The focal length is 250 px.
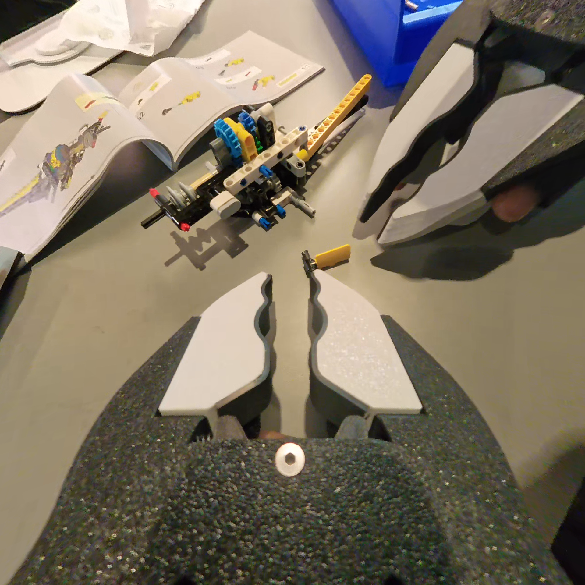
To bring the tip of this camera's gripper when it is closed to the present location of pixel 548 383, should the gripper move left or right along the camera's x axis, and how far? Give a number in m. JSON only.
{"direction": "right", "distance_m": 0.140}

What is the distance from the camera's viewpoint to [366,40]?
244 millimetres

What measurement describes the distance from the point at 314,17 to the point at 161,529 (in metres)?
0.460

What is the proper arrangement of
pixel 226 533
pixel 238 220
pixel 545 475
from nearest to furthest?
pixel 226 533
pixel 545 475
pixel 238 220

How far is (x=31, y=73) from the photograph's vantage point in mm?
306

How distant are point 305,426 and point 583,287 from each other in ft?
0.616

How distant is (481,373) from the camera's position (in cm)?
13.8

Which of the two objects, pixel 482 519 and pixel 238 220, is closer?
pixel 482 519

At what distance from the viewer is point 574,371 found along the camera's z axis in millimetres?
134

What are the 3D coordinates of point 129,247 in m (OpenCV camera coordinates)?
(-0.130, -0.036, 0.196)

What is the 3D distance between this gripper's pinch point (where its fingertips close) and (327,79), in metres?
0.238

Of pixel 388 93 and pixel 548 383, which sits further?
pixel 388 93

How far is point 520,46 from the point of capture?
0.110 meters

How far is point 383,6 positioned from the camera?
0.652 ft

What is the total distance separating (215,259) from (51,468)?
6.14 inches

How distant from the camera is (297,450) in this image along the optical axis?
0.169 ft

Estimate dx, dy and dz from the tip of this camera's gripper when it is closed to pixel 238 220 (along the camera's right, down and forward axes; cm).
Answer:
(-4.2, -4.8, 5.2)

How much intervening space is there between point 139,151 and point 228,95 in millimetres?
101

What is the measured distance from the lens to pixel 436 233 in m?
0.174

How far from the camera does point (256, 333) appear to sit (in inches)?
3.37

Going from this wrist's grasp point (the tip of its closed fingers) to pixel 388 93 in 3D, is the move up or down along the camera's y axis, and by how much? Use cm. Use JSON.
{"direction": "up", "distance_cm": 18.1}

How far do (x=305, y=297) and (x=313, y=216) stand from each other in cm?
6.7

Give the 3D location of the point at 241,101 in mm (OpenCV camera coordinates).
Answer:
(-47, -177, 228)

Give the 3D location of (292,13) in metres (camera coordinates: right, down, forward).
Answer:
(0.000, -0.350, 0.309)

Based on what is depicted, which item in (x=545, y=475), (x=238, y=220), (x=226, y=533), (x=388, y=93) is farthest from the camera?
(x=388, y=93)

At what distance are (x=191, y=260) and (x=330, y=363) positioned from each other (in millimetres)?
149

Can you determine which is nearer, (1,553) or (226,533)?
(226,533)
